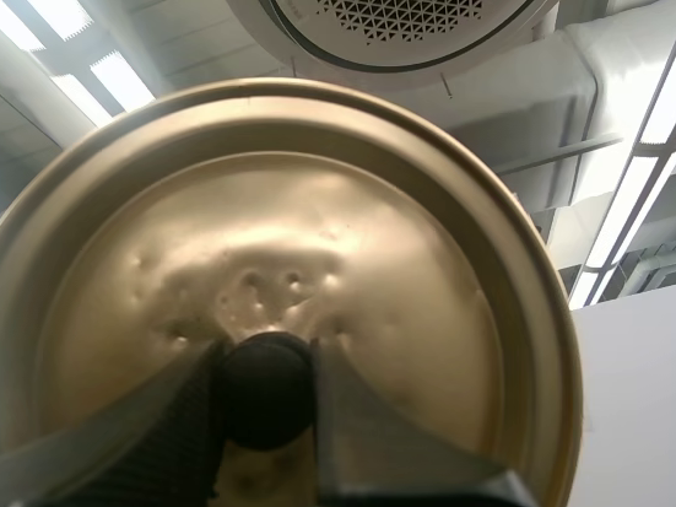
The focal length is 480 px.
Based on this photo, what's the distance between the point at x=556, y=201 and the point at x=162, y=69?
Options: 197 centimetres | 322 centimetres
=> 197 centimetres
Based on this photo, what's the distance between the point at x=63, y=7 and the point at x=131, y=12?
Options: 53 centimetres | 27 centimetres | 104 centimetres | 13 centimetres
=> 104 centimetres
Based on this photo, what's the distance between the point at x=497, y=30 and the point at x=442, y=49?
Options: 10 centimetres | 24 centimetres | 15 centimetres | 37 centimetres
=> 15 centimetres
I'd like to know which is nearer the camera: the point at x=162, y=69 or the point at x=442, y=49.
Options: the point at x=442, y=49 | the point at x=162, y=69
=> the point at x=442, y=49
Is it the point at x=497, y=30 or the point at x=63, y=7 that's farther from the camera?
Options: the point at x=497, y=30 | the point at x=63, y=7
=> the point at x=497, y=30
